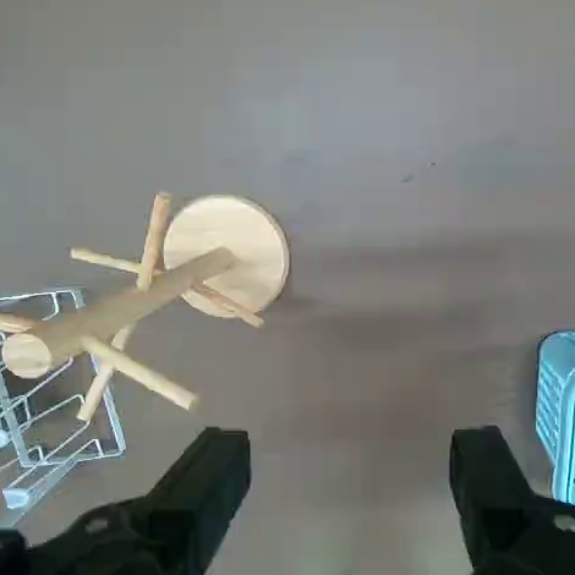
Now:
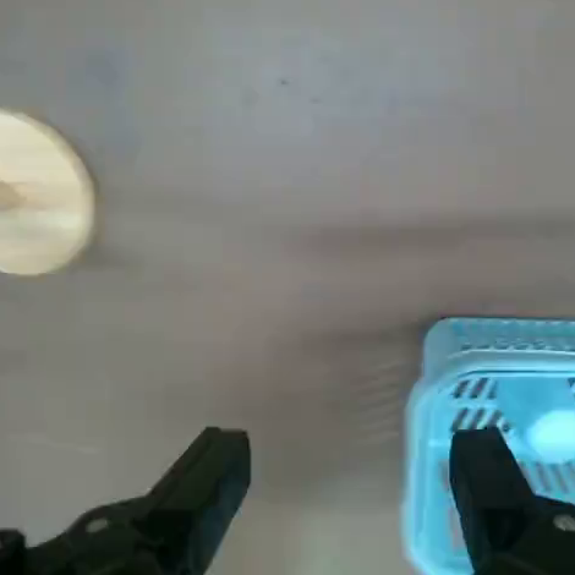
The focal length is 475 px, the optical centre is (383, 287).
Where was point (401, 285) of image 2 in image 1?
[520, 309]
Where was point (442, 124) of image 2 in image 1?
[550, 188]
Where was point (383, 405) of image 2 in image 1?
[505, 404]
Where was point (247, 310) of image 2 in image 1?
[401, 335]
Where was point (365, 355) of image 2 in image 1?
[491, 365]
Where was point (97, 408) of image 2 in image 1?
[278, 420]
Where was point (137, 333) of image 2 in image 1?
[314, 358]
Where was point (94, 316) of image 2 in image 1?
[282, 346]
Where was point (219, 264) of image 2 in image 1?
[381, 301]
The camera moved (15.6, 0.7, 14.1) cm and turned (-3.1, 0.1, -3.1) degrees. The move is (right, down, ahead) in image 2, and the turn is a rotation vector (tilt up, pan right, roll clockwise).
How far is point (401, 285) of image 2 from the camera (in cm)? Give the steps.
Same point in image 1: (520, 309)
Lens distortion: small
Corrected for the turn = (520, 309) rotated by (3.1, -0.1, 3.1) degrees = (518, 291)
Shift in x = 518 - 401 = 117 px
Pixels from centre = 518 - 383 = 135 px
Depth = (focal length × move right - pixels from centre × move ahead) / shift = (475 × 15.6 - 135 × 14.1) / 117 = (7410 - 1903.5) / 117 = 5506.5 / 117 = 47.1 cm
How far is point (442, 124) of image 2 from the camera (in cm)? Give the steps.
Same point in image 1: (550, 188)
Lens distortion: small
Corrected for the turn = (550, 188) rotated by (3.1, -0.1, 3.1) degrees = (557, 170)
Shift in x = 557 - 442 = 115 px
Pixels from centre = 557 - 383 = 174 px
Depth = (focal length × move right - pixels from centre × move ahead) / shift = (475 × 15.6 - 174 × 14.1) / 115 = (7410 - 2453.4) / 115 = 4956.6 / 115 = 43.1 cm
